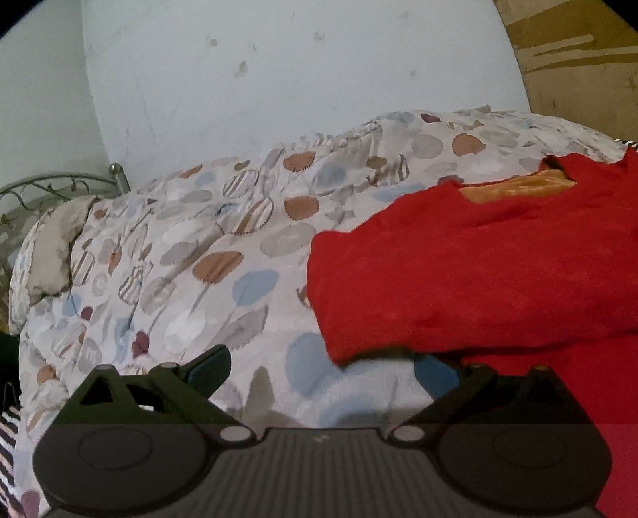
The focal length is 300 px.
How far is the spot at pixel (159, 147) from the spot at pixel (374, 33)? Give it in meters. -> around 1.271 meters
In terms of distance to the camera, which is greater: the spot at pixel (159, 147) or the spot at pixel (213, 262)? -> the spot at pixel (159, 147)
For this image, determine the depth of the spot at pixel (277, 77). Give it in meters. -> around 1.174 meters
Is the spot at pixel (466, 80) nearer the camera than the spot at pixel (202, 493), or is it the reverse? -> the spot at pixel (202, 493)
